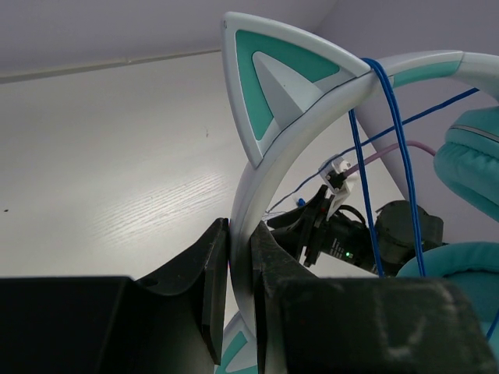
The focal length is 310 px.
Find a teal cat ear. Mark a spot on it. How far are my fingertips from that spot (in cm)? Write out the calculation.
Where the fingertips would meet: at (239, 224), depth ≈ 14.9 cm
Teal cat ear: at (265, 82), depth ≈ 10.6 cm
Ahead = object depth − fingertip depth = 10.6 − 14.9 = -4.3 cm
Right of the fingertips ≈ 1.1 cm
Down from the fingertips ≈ -5.4 cm
Straight-line distance = √(ahead² + right² + down²) = √((-4.3)² + 1.1² + (-5.4)²) = 7.0 cm
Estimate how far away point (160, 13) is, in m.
0.56
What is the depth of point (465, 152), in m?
0.13
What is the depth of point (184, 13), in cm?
58.6
